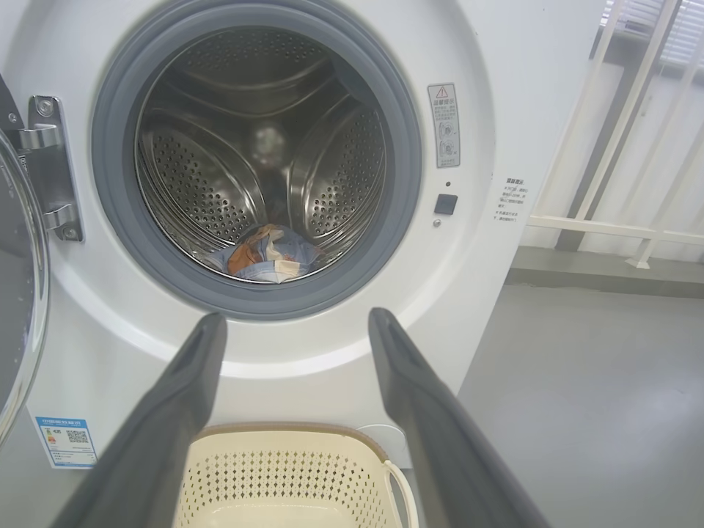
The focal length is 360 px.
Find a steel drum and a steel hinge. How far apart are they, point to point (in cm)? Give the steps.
Steel drum: pixel (264, 147), depth: about 68.3 cm
Steel hinge: pixel (50, 169), depth: about 32.9 cm
Gap in the image plane: about 22.0 cm
Depth gap = 68.3 - 32.9 = 35.4 cm
Distance = sqrt(gap in the image plane^2 + depth gap^2) = sqrt(22.0^2 + 35.4^2) = 41.7 cm
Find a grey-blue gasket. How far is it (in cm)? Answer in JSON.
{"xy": [121, 147], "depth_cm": 34.1}
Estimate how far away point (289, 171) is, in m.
0.705
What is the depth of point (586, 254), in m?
1.544
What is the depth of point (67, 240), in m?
0.372
